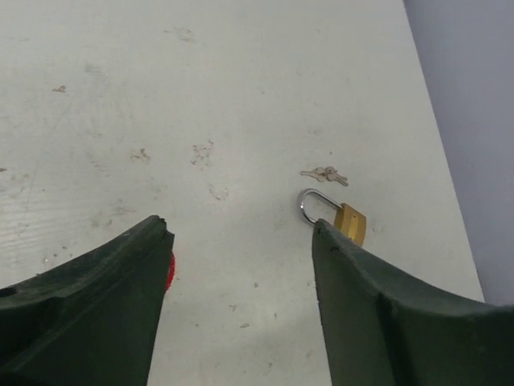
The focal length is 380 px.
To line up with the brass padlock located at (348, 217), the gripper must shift right.
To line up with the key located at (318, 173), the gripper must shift right.
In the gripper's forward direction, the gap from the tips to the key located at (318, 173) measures 253 mm.
